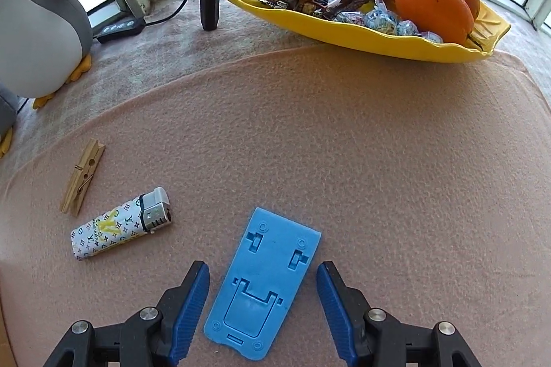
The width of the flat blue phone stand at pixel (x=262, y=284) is four centimetres.
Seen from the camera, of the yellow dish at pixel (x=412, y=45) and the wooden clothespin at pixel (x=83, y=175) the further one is the wooden clothespin.
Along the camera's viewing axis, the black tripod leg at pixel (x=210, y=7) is sixteen centimetres out.
